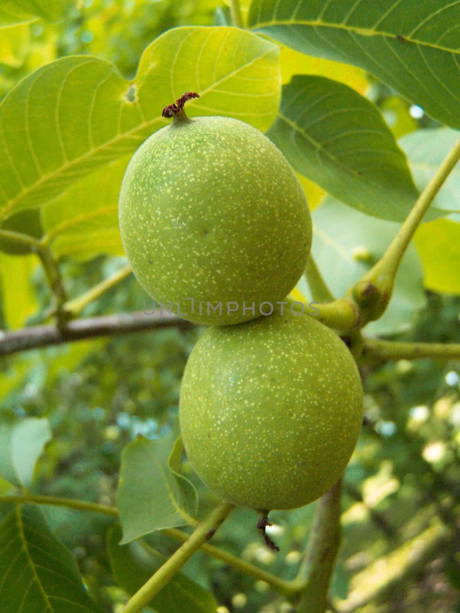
**Question:** Tell me if the green walnut @ (213, 219) is wider than 7.4 cm.
**Answer:** No.

**Question:** So how far is the brown withered tip @ (262, 529) from the large green leaf @ (343, 146) in cm?
**Answer:** The estimated distance from the large green leaf @ (343, 146) to the brown withered tip @ (262, 529) is 10.7 cm.

**Question:** how wide the green stem @ (240, 564) is in cm?
**Answer:** The real width of the green stem @ (240, 564) is roughly 0.3 cm.

**Question:** In terms of distance to the camera, which is greater: the brown withered tip @ (262, 529) or the large green leaf @ (343, 146)?
**Answer:** Of the pair the brown withered tip @ (262, 529) and the large green leaf @ (343, 146), the one farther out is the large green leaf.

